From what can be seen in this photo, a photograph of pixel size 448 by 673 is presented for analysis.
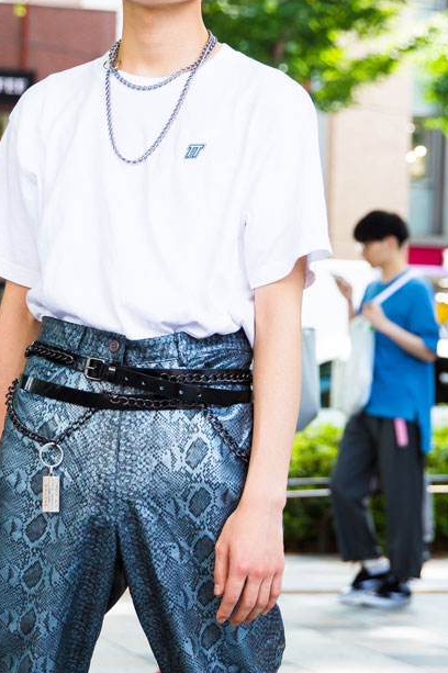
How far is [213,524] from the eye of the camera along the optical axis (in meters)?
2.64

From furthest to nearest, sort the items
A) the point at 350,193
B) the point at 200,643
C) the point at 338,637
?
the point at 350,193
the point at 338,637
the point at 200,643

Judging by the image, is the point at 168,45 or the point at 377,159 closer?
the point at 168,45

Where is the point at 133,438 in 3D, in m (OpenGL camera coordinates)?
(-0.15, -0.17, -2.63)

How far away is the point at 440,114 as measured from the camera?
98.9 ft

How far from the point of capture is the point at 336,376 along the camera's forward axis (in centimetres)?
1391

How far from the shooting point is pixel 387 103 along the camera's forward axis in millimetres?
38020

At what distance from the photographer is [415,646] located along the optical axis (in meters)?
7.69

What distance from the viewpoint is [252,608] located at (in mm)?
2605

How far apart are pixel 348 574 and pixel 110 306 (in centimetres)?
802

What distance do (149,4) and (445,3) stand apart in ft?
125

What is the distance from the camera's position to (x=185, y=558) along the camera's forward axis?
2.64 m

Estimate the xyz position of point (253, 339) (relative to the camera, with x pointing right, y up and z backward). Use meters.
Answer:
(0.05, -0.01, -2.74)

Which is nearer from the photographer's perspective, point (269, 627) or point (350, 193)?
point (269, 627)

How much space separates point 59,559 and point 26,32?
34143mm

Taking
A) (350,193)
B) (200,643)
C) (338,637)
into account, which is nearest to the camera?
(200,643)

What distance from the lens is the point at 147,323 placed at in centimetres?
265

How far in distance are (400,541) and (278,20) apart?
39.1 feet

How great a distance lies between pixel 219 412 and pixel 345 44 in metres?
26.0

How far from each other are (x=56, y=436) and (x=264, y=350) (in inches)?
14.5

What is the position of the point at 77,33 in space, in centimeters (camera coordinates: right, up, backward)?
(-327, 674, -3624)

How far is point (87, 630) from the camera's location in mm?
2727
